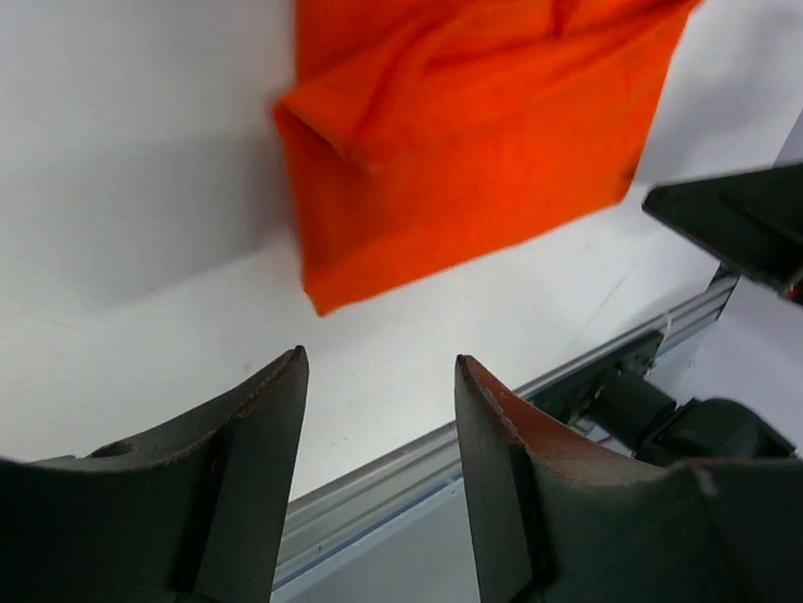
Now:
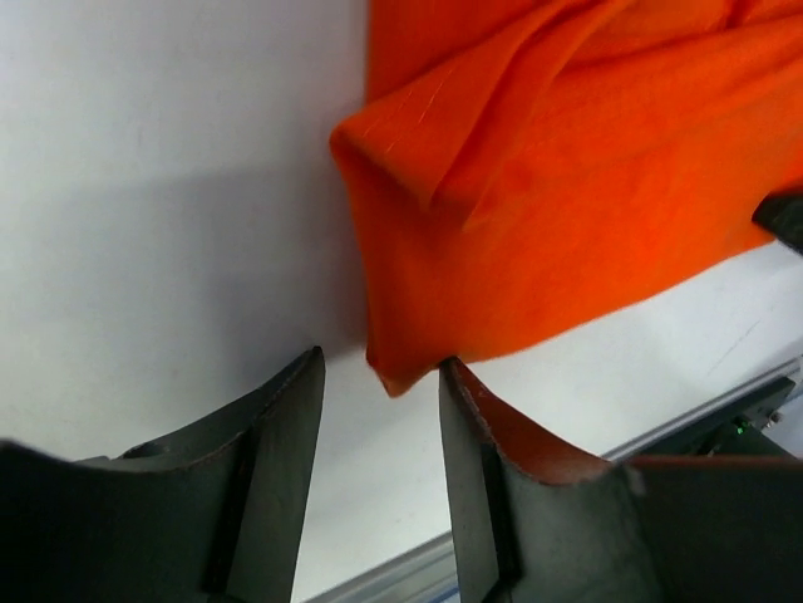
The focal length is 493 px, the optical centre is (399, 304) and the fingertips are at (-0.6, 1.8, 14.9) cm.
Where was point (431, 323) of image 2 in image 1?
[351, 250]
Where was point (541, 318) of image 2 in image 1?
[436, 252]
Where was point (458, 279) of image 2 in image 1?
[369, 216]
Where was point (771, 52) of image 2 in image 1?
[583, 54]
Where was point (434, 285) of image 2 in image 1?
[351, 220]
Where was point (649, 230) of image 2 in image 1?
[512, 187]
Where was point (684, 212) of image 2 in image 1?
[540, 175]
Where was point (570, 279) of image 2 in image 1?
[455, 221]
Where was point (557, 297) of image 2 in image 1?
[447, 235]
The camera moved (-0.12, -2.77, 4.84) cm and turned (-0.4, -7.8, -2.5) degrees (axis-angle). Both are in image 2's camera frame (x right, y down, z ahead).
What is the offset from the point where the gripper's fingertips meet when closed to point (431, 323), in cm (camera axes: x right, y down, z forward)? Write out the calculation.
Same point in image 1: (351, 250)
Lens distortion: small
Corrected for the turn = (351, 250) rotated by (0.4, 7.8, 2.5) degrees = (421, 246)
Disparity in y = 246 - 323 = -77 px
Pixels from centre = 246 - 304 = -58 px
Depth = (focal length * move down - pixels from centre * move ahead) / disparity = (493 * (-2.77) - (-58) * 4.84) / (-77) = (-1365.61 - (-280.72)) / (-77) = -1084.89 / (-77) = 14.1 cm
Right of the camera = (x - centre x) * depth / focal length = (431 - 399) * 14.1 / 493 = 0.9 cm
Down from the camera = (y - centre y) * depth / focal length = (323 - 304) * 14.1 / 493 = 0.5 cm
Offset = (right, down, depth) - fingertips = (0.9, 0.5, 14.1) - (-0.6, 1.8, 14.9) = (1.5, -1.3, -0.8) cm
Between the fingers? maybe
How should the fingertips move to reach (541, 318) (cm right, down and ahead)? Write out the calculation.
Same point in image 1: (436, 252)
Lens distortion: small
Corrected for the turn = (436, 252) rotated by (0.4, 7.8, 2.5) degrees = (507, 251)
Disparity in y = 251 - 318 = -67 px
Pixels from centre = 251 - 304 = -53 px
Depth = (focal length * move down - pixels from centre * move ahead) / disparity = (493 * (-2.77) - (-53) * 4.84) / (-67) = (-1365.61 - (-256.52)) / (-67) = -1109.09 / (-67) = 16.6 cm
Right of the camera = (x - centre x) * depth / focal length = (541 - 399) * 16.6 / 493 = 4.8 cm
Down from the camera = (y - centre y) * depth / focal length = (318 - 304) * 16.6 / 493 = 0.5 cm
Offset = (right, down, depth) - fingertips = (4.8, 0.5, 16.6) - (-0.6, 1.8, 14.9) = (5.4, -1.3, 1.7) cm
Between the fingers? no
